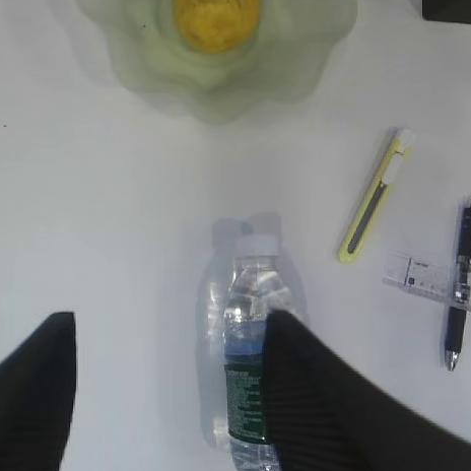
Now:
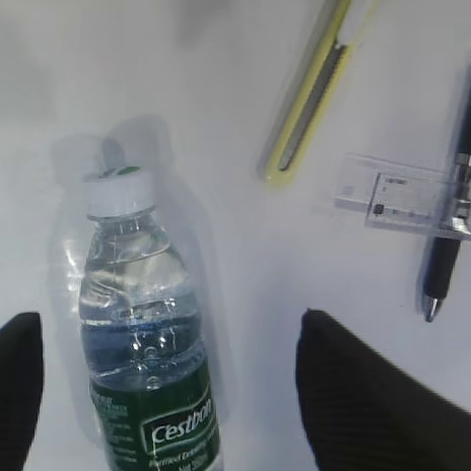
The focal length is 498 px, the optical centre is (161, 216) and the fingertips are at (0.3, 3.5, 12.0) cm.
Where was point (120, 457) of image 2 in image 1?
[249, 418]
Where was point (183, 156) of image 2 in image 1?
[287, 238]
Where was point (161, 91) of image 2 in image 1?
[278, 199]
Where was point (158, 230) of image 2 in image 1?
[278, 272]
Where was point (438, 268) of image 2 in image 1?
[453, 329]
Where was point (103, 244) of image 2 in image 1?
[244, 274]
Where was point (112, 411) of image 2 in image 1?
[248, 382]
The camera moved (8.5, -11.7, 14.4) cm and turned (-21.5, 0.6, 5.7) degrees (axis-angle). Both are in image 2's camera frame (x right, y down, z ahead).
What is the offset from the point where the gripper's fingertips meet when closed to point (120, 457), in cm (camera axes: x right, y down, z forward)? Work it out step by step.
Same point in image 1: (249, 418)
Lens distortion: small
Corrected for the turn = (249, 418) rotated by (21.5, -0.6, -5.7) degrees = (247, 213)
Shift in y = 213 - 457 = -244 px
Pixels from centre = 213 - 216 = -3 px
Depth = (focal length * move down - pixels from centre * move ahead) / shift = (498 * (-11.7) - (-3) * 14.4) / (-244) = (-5826.6 - (-43.2)) / (-244) = -5783.4 / (-244) = 23.7 cm
Right of the camera = (x - centre x) * depth / focal length = (120 - 161) * 23.7 / 498 = -2.0 cm
Down from the camera = (y - centre y) * depth / focal length = (457 - 216) * 23.7 / 498 = 11.5 cm
From the fingertips = (right, down, depth) - fingertips = (-2.0, 11.5, 23.7) - (0.3, 3.5, 12.0) = (-2.3, 8.0, 11.7) cm
Would the fingertips close on that exact spot? no
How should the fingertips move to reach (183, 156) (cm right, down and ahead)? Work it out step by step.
Same point in image 1: (287, 238)
Lens distortion: small
Corrected for the turn = (287, 238) rotated by (21.5, -0.6, -5.7) degrees = (281, 32)
Shift in y = 32 - 156 = -124 px
Pixels from centre = 32 - 216 = -184 px
Depth = (focal length * move down - pixels from centre * move ahead) / shift = (498 * (-11.7) - (-184) * 14.4) / (-124) = (-5826.6 - (-2649.6)) / (-124) = -3177 / (-124) = 25.6 cm
Right of the camera = (x - centre x) * depth / focal length = (183 - 161) * 25.6 / 498 = 1.1 cm
Down from the camera = (y - centre y) * depth / focal length = (156 - 216) * 25.6 / 498 = -3.1 cm
From the fingertips = (right, down, depth) - fingertips = (1.1, -3.1, 25.6) - (0.3, 3.5, 12.0) = (0.8, -6.6, 13.6) cm
Would the fingertips close on that exact spot? no
